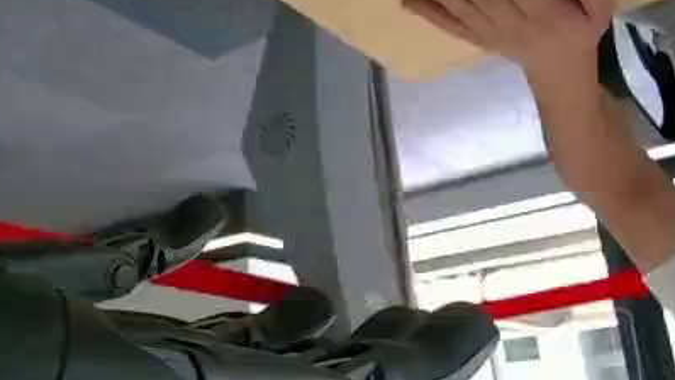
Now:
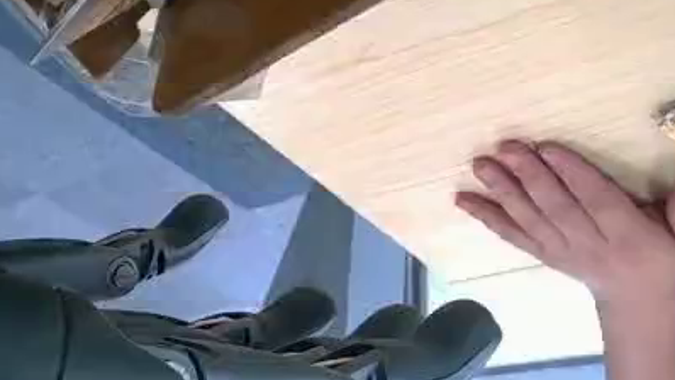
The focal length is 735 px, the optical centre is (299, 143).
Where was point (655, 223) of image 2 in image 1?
out of view
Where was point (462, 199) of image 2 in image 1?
[406, 1]
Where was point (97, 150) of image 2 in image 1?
[58, 22]
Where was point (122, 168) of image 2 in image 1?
[86, 37]
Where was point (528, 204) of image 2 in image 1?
out of view
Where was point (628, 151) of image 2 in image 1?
out of view
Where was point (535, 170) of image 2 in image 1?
out of view
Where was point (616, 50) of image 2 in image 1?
out of view
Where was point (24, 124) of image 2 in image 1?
out of view
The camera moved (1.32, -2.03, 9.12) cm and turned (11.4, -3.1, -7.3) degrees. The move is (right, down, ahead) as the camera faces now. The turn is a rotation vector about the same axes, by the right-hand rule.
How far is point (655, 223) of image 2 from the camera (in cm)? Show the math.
In image 1: out of view, so can't triangulate
Estimated depth ≈ 46.4 cm
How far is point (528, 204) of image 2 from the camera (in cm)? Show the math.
In image 1: out of view, so can't triangulate
Estimated depth ≈ 45.9 cm
